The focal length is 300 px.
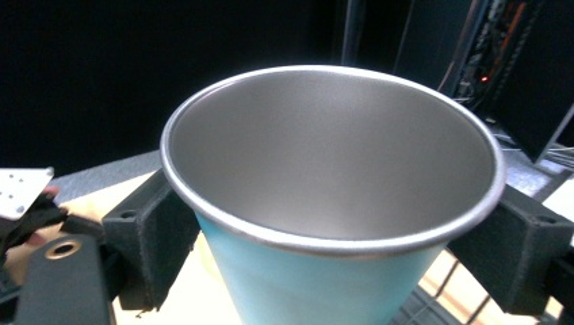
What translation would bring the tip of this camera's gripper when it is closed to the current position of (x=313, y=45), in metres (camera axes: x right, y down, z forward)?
(0.117, -0.553, 1.261)

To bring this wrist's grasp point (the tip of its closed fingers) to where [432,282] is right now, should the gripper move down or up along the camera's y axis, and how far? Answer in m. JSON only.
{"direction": "down", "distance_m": 0.120}

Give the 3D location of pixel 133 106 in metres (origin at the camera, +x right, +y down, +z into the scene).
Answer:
(-0.529, -0.193, 1.011)

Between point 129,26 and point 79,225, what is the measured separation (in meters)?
0.814

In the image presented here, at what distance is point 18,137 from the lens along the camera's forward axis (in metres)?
0.859

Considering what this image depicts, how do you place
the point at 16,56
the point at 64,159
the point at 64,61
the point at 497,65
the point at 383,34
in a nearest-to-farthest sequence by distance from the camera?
the point at 16,56 → the point at 64,61 → the point at 64,159 → the point at 383,34 → the point at 497,65

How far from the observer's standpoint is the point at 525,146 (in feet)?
4.661

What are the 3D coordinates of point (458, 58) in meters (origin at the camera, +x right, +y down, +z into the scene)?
(0.744, -0.448, 1.266)

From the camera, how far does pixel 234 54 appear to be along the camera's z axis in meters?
1.154

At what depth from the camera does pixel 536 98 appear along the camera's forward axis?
1.405 meters

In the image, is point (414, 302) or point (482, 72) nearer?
point (414, 302)

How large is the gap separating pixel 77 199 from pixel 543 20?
202.5 cm

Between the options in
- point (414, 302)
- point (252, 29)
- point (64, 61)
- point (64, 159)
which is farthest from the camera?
point (252, 29)

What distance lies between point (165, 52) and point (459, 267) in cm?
103.4

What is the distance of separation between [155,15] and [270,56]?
472 mm

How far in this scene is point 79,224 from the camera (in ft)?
1.045

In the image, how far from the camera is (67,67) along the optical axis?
858 mm

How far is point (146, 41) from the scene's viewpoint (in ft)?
3.131

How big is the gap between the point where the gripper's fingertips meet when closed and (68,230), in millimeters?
324

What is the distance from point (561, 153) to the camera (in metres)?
1.575

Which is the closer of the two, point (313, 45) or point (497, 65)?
point (313, 45)

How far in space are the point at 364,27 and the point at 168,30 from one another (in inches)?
34.12

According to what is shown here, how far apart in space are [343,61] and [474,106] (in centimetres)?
86.5

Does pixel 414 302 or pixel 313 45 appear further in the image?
pixel 313 45

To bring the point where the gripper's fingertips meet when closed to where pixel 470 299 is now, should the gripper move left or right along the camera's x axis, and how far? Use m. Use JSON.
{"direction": "right", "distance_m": 0.175}

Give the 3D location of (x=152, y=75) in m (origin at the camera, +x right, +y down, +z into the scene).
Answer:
(-0.460, -0.299, 1.005)

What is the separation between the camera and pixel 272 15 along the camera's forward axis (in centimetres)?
119.5
